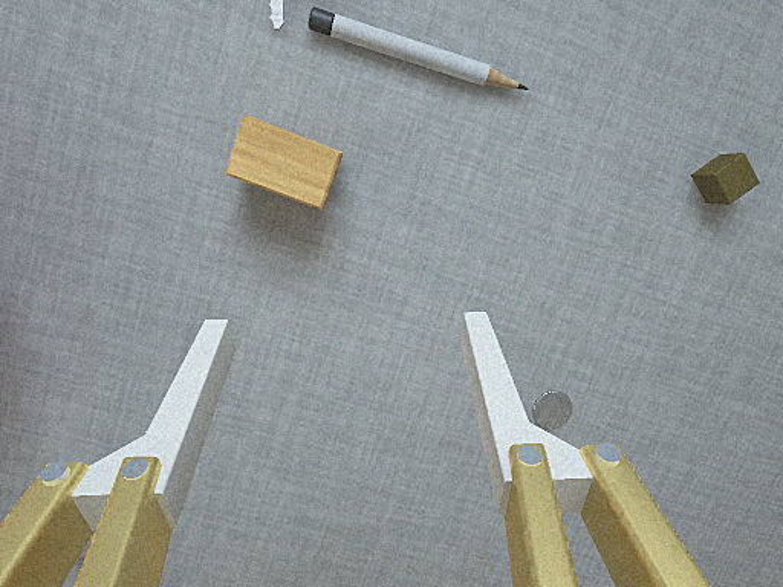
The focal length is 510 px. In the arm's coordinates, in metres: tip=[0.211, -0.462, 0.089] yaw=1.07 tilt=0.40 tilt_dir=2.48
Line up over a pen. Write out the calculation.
Pen: at (407, 49)
Where the gripper would land: (345, 256)
Error right in the picture ~ 0.035 m
Error up in the picture ~ 0.106 m
Picture right, in the arm's axes = (cos(yaw), sin(yaw)) = (cos(1.07), sin(1.07)) = (0.480, 0.877)
Picture up, in the arm's axes = (-sin(yaw), cos(yaw)) = (-0.877, 0.480)
Move = error right * picture right + error up * picture up = 0.035 * (0.480, 0.877) + 0.106 * (-0.877, 0.480) = (-0.076, 0.082) m
New position = tip + move = (0.211, -0.462) + (-0.076, 0.082) = (0.135, -0.380) m
Length of the move = sqrt((-0.076)**2 + 0.082**2) = 0.112 m
Lined up already (within 0.02 m)? 0.112 >= 0.02, so no
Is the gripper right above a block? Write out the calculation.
Block: at (283, 162)
Where the gripper would land: (345, 256)
Error right in the picture ~ -0.026 m
Error up in the picture ~ 0.050 m
Picture right, in the arm's axes = (cos(yaw), sin(yaw)) = (cos(1.07), sin(1.07)) = (0.480, 0.877)
Picture up, in the arm's axes = (-sin(yaw), cos(yaw)) = (-0.877, 0.480)
Move = error right * picture right + error up * picture up = -0.026 * (0.480, 0.877) + 0.050 * (-0.877, 0.480) = (-0.056, 0.001) m
New position = tip + move = (0.211, -0.462) + (-0.056, 0.001) = (0.155, -0.461) m
Length of the move = sqrt((-0.056)**2 + 0.001**2) = 0.056 m
Lined up (within 0.02 m)? 0.056 >= 0.02, so no
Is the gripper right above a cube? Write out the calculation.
Cube: at (725, 179)
Where the gripper would land: (345, 256)
Error right in the picture ~ 0.208 m
Error up in the picture ~ 0.038 m
Picture right, in the arm's axes = (cos(yaw), sin(yaw)) = (cos(1.07), sin(1.07)) = (0.480, 0.877)
Picture up, in the arm's axes = (-sin(yaw), cos(yaw)) = (-0.877, 0.480)
Move = error right * picture right + error up * picture up = 0.208 * (0.480, 0.877) + 0.038 * (-0.877, 0.480) = (0.067, 0.201) m
New position = tip + move = (0.211, -0.462) + (0.067, 0.201) = (0.278, -0.261) m
Length of the move = sqrt(0.067**2 + 0.201**2) = 0.212 m
Lined up (within 0.02 m)? 0.212 >= 0.02, so no
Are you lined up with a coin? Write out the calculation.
Coin: at (552, 410)
Where the gripper would land: (345, 256)
Error right in the picture ~ 0.125 m
Error up in the picture ~ -0.101 m
Picture right, in the arm's axes = (cos(yaw), sin(yaw)) = (cos(1.07), sin(1.07)) = (0.480, 0.877)
Picture up, in the arm's axes = (-sin(yaw), cos(yaw)) = (-0.877, 0.480)
Move = error right * picture right + error up * picture up = 0.125 * (0.480, 0.877) + (-0.101) * (-0.877, 0.480) = (0.149, 0.061) m
New position = tip + move = (0.211, -0.462) + (0.149, 0.061) = (0.360, -0.401) m
Length of the move = sqrt(0.149**2 + 0.061**2) = 0.161 m
Lined up (within 0.02 m)? 0.161 >= 0.02, so no
